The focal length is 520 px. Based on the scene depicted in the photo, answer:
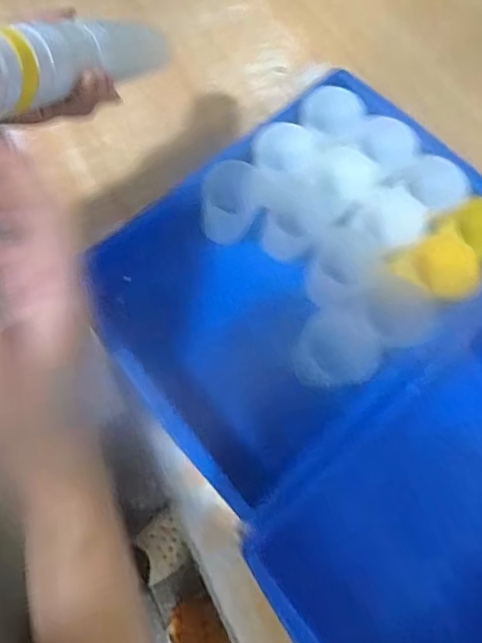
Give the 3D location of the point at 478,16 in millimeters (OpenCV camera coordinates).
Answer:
(341, -449, 734)

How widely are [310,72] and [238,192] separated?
25.3cm

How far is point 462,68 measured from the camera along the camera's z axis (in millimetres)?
706

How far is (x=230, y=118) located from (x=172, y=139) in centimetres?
8.6

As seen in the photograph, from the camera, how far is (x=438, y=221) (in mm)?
552

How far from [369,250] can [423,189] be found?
0.084 m

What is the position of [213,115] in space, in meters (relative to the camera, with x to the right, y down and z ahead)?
(-0.038, -0.282, 0.659)

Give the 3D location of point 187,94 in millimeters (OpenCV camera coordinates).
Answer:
(-72, -316, 658)

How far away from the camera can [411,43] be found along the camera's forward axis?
709 mm

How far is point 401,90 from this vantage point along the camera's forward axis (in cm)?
68.5

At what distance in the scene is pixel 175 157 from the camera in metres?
0.610

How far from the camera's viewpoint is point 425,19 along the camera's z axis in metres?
0.722

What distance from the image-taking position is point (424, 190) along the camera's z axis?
555mm

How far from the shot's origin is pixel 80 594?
0.255 m

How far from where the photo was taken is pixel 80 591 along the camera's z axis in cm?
25.5
